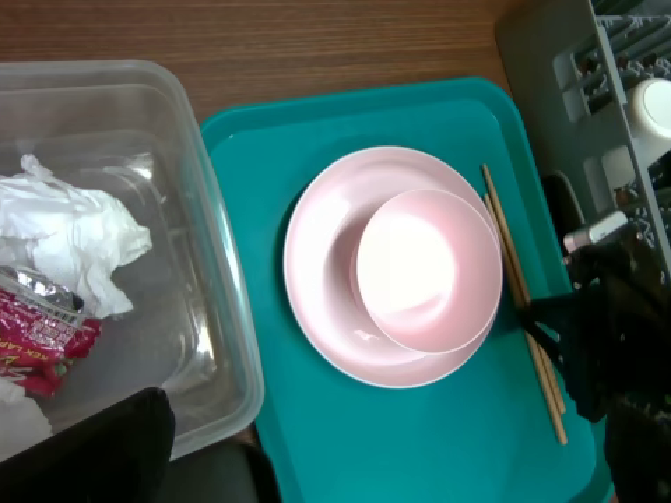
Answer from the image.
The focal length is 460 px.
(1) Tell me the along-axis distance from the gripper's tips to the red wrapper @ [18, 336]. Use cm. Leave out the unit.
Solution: 11.7
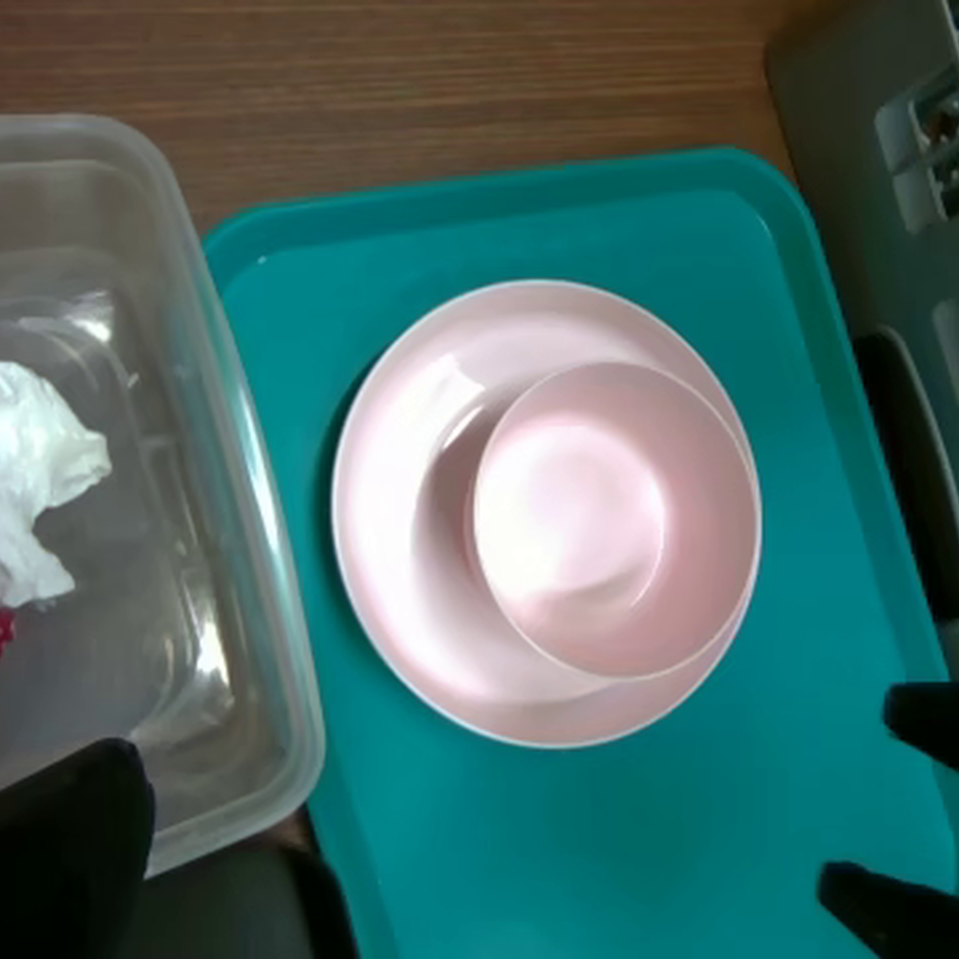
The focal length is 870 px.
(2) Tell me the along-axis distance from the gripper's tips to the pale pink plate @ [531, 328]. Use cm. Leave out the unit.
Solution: 28.1
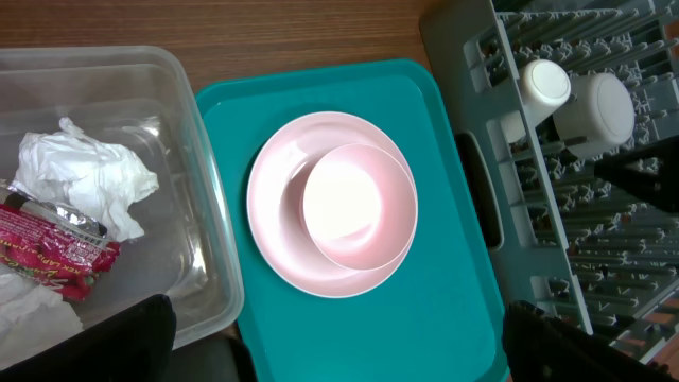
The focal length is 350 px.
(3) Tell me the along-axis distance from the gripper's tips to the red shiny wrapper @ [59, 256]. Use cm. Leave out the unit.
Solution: 11.7
